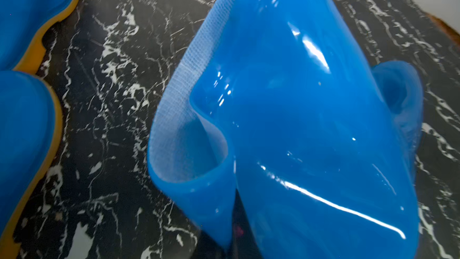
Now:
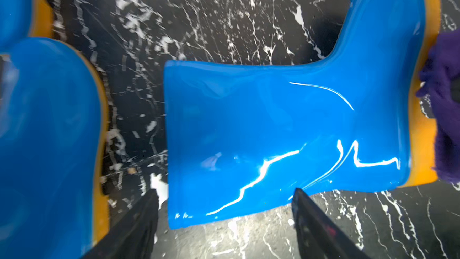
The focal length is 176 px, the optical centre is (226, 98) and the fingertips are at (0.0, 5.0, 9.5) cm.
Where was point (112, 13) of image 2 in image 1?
[95, 60]
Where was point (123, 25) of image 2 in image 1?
[101, 70]
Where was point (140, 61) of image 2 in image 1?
[106, 102]
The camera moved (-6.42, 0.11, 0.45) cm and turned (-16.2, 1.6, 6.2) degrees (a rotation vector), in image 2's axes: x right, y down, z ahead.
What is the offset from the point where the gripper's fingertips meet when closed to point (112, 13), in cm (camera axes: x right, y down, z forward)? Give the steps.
Match in image 1: (95, 60)
Lens distortion: small
Corrected for the turn = (95, 60) rotated by (16.2, -1.6, -6.2) degrees = (67, 19)
Parallax in x = 67 - 112 = -45 px
Pixels from centre = 67 - 226 = -159 px
Depth = (focal length * move right - pixels from centre * move ahead) / parallax = (176 * (-6.42) - (-159) * 0.45) / (-45) = (-1129.92 - (-71.55)) / (-45) = -1058.37 / (-45) = 23.5 cm
Right of the camera ~ -15.1 cm
Down from the camera ~ -10.7 cm
Offset = (right, down, depth) - fingertips = (-15.1, -10.7, 23.5) - (0.0, 5.0, 9.5) = (-15.1, -15.7, 14.0) cm
Would the fingertips close on that exact spot? no
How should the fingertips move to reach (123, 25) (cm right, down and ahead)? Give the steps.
Match in image 1: (101, 70)
Lens distortion: small
Corrected for the turn = (101, 70) rotated by (16.2, -1.6, -6.2) degrees = (78, 30)
Parallax in x = 78 - 123 = -45 px
Pixels from centre = 78 - 226 = -148 px
Depth = (focal length * move right - pixels from centre * move ahead) / parallax = (176 * (-6.42) - (-148) * 0.45) / (-45) = (-1129.92 - (-66.6)) / (-45) = -1063.32 / (-45) = 23.6 cm
Right of the camera ~ -13.7 cm
Down from the camera ~ -9.2 cm
Offset = (right, down, depth) - fingertips = (-13.7, -9.2, 23.6) - (0.0, 5.0, 9.5) = (-13.7, -14.2, 14.1) cm
Would the fingertips close on that exact spot? no
